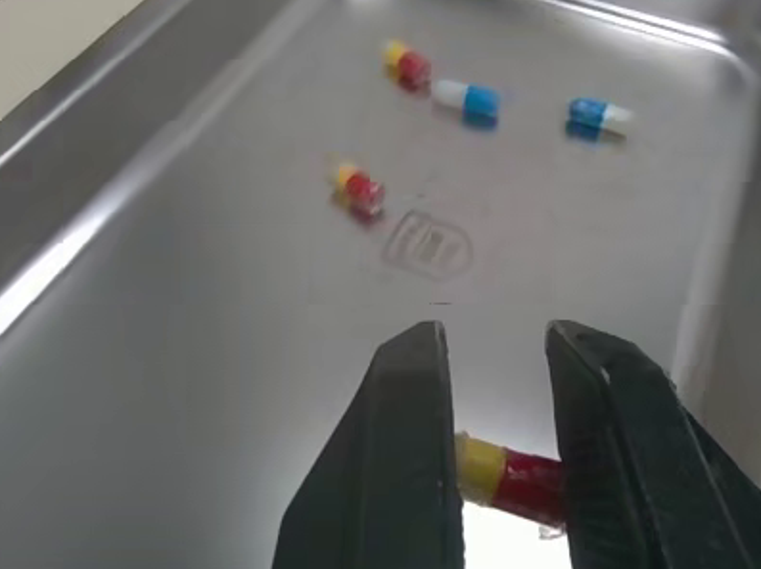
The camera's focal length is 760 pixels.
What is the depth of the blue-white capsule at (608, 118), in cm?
24.1
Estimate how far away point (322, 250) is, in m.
0.207
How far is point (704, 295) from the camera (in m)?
0.201
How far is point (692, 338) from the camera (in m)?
0.193
